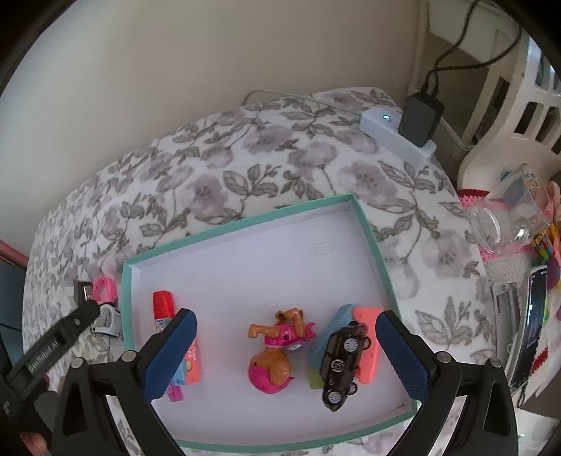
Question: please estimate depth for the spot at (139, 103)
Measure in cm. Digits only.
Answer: 29.6

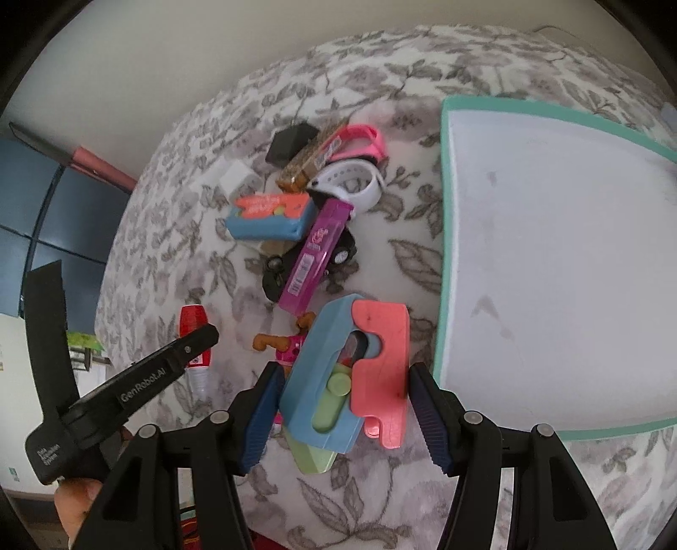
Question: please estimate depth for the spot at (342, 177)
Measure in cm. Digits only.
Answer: 20.3

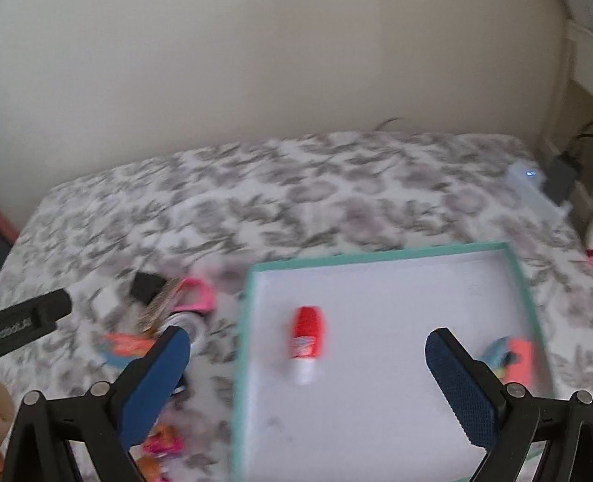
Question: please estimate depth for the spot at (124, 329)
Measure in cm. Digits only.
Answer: 30.9

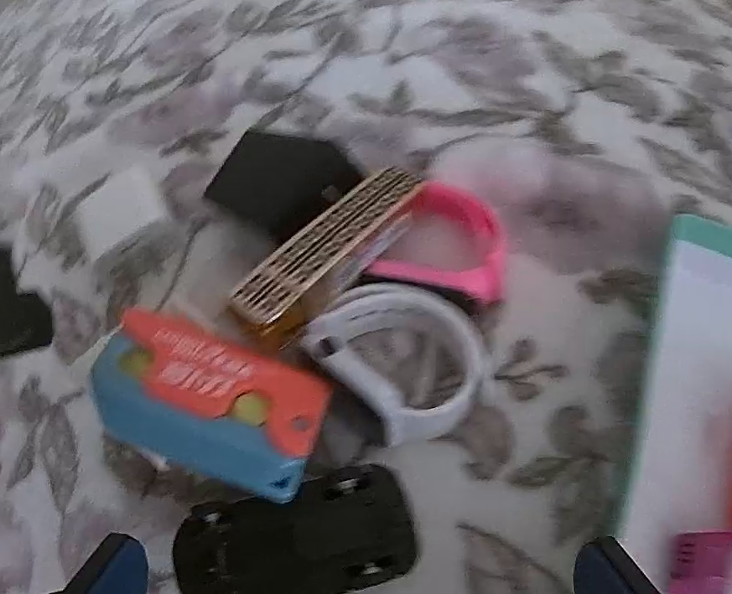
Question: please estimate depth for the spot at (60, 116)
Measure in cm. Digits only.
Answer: 30.4

